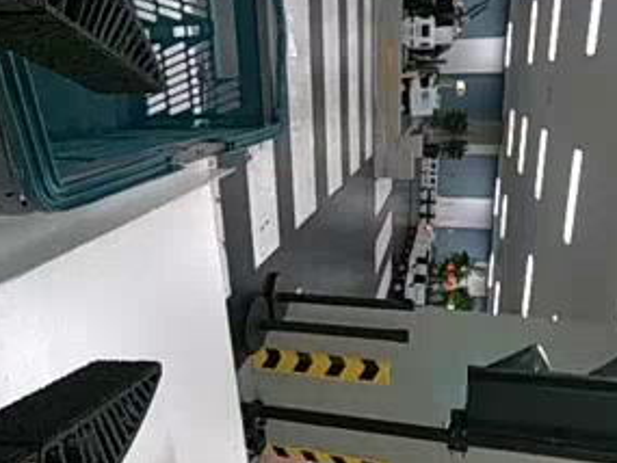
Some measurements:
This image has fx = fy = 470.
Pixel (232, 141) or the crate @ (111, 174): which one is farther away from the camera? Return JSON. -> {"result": "pixel (232, 141)"}
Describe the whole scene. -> The view is turned sideways and shows a large indoor space with long strip lights on a grey ceiling. A teal plastic crate sits by a white surface close to the camera, with black ridged gripper fingers at the edge. Beyond are white stripes on a dark floor, a pillar with a yellow and black chevron strip, and some plants and equipment in the background.
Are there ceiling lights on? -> Yes, several bright strips.
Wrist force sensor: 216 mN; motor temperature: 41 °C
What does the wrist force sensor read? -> The wrist force sensor reads 216 mN.
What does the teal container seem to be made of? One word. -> Plastic
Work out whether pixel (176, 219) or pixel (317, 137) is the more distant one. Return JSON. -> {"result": "pixel (317, 137)"}
